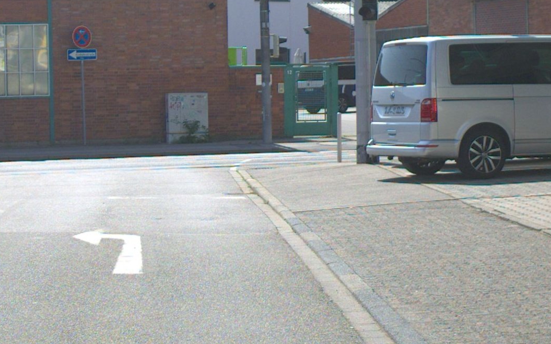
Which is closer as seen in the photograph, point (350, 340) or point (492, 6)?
point (350, 340)

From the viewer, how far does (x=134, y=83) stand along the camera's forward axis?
161ft

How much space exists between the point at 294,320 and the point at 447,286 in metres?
1.84

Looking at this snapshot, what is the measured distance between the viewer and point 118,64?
161 feet

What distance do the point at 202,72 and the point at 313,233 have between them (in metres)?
31.7

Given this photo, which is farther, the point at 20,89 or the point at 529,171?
the point at 20,89

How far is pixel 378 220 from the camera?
62.5 feet

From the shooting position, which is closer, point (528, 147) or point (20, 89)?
point (528, 147)

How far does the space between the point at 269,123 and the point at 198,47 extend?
294 cm

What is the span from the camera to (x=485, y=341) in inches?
409

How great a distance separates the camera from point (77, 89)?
160 feet

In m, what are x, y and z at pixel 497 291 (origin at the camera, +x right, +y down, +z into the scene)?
(1.55, 0.83, 12.54)

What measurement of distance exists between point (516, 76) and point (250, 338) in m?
14.0

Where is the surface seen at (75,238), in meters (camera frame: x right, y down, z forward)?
(-1.93, 0.64, 17.31)

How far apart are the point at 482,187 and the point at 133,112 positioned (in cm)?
2767

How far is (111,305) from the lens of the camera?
12.2 meters

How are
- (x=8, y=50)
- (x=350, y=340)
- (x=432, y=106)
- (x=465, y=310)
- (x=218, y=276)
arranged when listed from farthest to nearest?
1. (x=8, y=50)
2. (x=432, y=106)
3. (x=218, y=276)
4. (x=465, y=310)
5. (x=350, y=340)

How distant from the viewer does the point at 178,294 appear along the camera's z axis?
42.5 ft

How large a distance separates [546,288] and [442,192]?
9406 mm

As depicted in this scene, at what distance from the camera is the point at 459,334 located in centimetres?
1072

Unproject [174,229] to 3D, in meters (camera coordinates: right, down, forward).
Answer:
(-1.05, 0.60, 18.76)

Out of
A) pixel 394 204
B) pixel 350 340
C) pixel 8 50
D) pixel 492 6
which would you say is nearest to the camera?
pixel 350 340

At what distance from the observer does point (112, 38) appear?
161ft
